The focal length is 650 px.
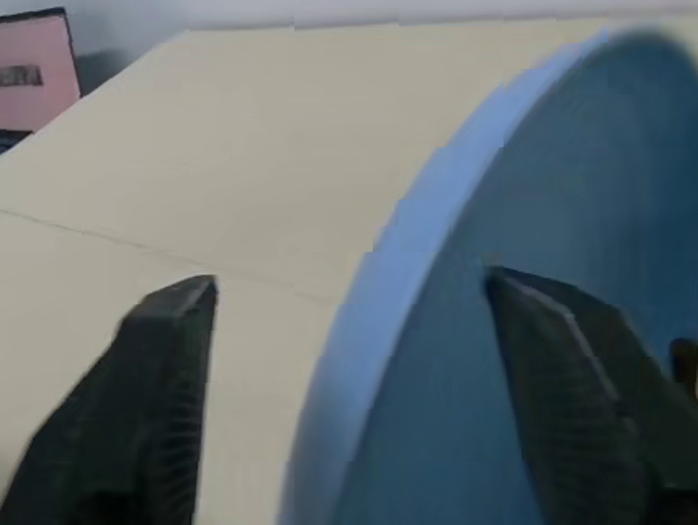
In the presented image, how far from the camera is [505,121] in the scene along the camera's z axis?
0.324ft

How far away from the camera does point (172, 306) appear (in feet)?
0.263

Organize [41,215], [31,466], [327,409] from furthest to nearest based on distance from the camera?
1. [41,215]
2. [327,409]
3. [31,466]

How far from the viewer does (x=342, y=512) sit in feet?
0.277

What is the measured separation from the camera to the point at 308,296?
0.366m

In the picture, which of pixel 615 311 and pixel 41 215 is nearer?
pixel 615 311

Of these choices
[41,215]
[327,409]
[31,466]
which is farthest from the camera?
[41,215]

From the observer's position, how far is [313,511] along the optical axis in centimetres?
8.4

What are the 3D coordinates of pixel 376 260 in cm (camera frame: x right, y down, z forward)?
(0.4, 0.0, 9.3)

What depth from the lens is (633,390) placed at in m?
0.071

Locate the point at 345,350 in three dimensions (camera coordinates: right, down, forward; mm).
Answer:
(-1, 12, 88)

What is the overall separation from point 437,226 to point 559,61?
0.124 ft

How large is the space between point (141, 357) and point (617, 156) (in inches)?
4.96

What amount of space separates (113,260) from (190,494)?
39.9cm

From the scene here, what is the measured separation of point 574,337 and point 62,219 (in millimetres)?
504

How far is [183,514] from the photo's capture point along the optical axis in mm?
74

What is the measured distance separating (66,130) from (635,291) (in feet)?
2.013

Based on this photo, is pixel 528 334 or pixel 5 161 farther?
pixel 5 161

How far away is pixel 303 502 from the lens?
3.35 inches

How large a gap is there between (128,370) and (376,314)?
0.111ft

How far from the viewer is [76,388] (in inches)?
2.74

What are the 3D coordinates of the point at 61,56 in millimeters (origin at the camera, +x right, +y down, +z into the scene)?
(-395, -283, 837)
